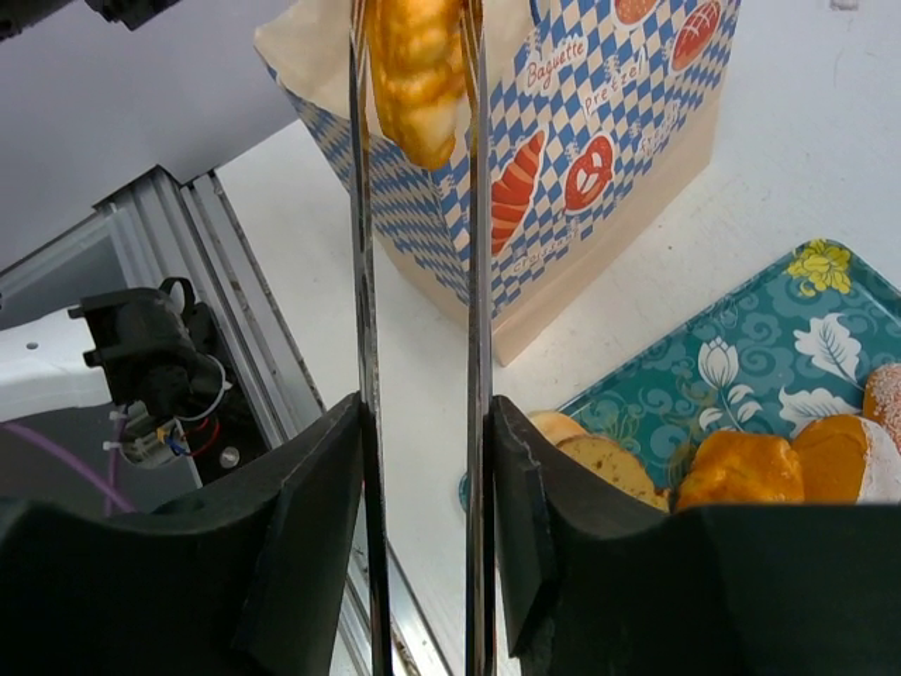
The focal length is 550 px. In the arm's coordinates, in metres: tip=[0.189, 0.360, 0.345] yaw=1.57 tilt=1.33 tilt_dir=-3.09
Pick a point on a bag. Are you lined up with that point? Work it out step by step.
Bag: at (606, 85)
Where the gripper would land, going straight down: (530, 534)
Error right in the image ≈ 0.075 m
Error up in the image ≈ 0.225 m
Image right, in the arm's axes = (cos(yaw), sin(yaw)) = (cos(1.57), sin(1.57)) = (0.001, 1.000)
Image up, in the arm's axes = (-sin(yaw), cos(yaw)) = (-1.000, 0.001)
Move = error right * image right + error up * image up = 0.075 * (0.001, 1.000) + 0.225 * (-1.000, 0.001) = (-0.225, 0.075) m
New position = tip + move = (0.189, 0.360) + (-0.225, 0.075) = (-0.036, 0.435) m
Length of the move = sqrt((-0.225)^2 + 0.075^2) = 0.237 m
Lined up (within 0.02 m)? 0.237 >= 0.02, so no
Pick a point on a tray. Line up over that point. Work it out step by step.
Tray: at (780, 355)
Where the gripper would land, going straight down: (530, 534)
Error right in the image ≈ 0.207 m
Error up in the image ≈ 0.131 m
Image right, in the arm's axes = (cos(yaw), sin(yaw)) = (cos(1.57), sin(1.57)) = (0.001, 1.000)
Image up, in the arm's axes = (-sin(yaw), cos(yaw)) = (-1.000, 0.001)
Move = error right * image right + error up * image up = 0.207 * (0.001, 1.000) + 0.131 * (-1.000, 0.001) = (-0.131, 0.207) m
New position = tip + move = (0.189, 0.360) + (-0.131, 0.207) = (0.058, 0.567) m
Length of the move = sqrt((-0.131)^2 + 0.207^2) = 0.245 m
Lined up before the move (within 0.02 m)? 0.245 >= 0.02, so no
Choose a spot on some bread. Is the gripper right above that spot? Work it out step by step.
Bread: at (599, 454)
Where the gripper would land, going straight down: (530, 534)
Error right in the image ≈ 0.055 m
Error up in the image ≈ 0.044 m
Image right, in the arm's axes = (cos(yaw), sin(yaw)) = (cos(1.57), sin(1.57)) = (0.001, 1.000)
Image up, in the arm's axes = (-sin(yaw), cos(yaw)) = (-1.000, 0.001)
Move = error right * image right + error up * image up = 0.055 * (0.001, 1.000) + 0.044 * (-1.000, 0.001) = (-0.044, 0.055) m
New position = tip + move = (0.189, 0.360) + (-0.044, 0.055) = (0.145, 0.415) m
Length of the move = sqrt((-0.044)^2 + 0.055^2) = 0.070 m
Lined up (within 0.02 m)? 0.070 >= 0.02, so no
